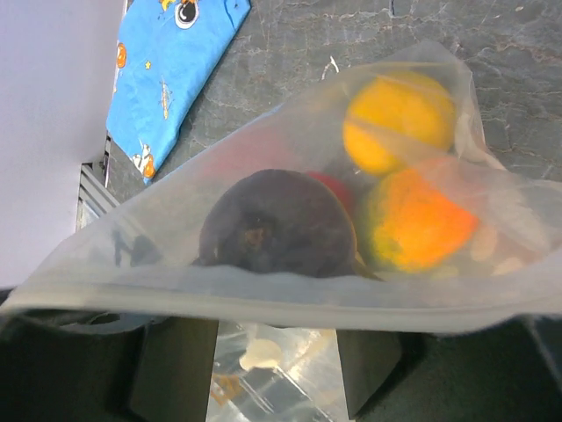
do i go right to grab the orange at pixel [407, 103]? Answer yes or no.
Yes.
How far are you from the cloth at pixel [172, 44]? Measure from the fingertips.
347 mm.
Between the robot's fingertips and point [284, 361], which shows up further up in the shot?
The robot's fingertips.
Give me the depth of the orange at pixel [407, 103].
223 mm.
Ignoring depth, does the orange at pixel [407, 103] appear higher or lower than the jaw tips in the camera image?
Higher.
